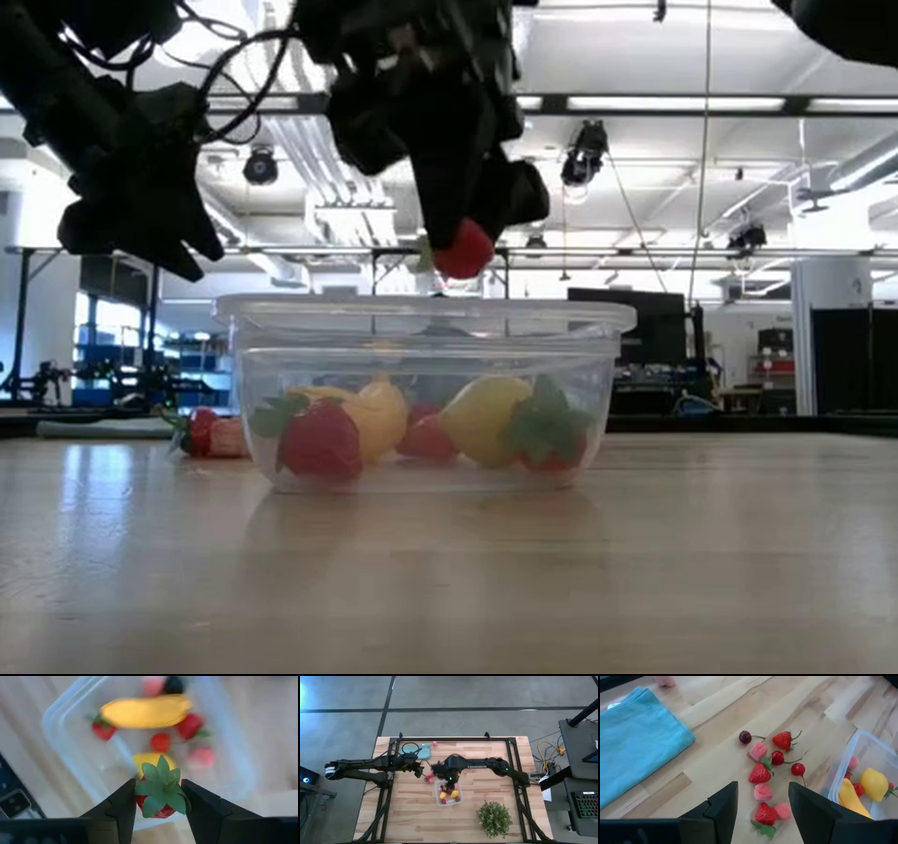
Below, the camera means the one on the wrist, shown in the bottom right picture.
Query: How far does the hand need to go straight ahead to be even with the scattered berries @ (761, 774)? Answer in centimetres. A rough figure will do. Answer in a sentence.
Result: The scattered berries @ (761, 774) lies ahead of the gripper tips, along the gripper axis, by 12 centimetres.
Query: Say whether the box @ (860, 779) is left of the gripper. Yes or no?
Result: No
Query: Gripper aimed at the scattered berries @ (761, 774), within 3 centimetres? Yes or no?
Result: No
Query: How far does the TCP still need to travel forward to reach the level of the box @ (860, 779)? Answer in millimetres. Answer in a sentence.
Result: Along the tool axis, the box @ (860, 779) sits beyond the tool tip by 168 millimetres.
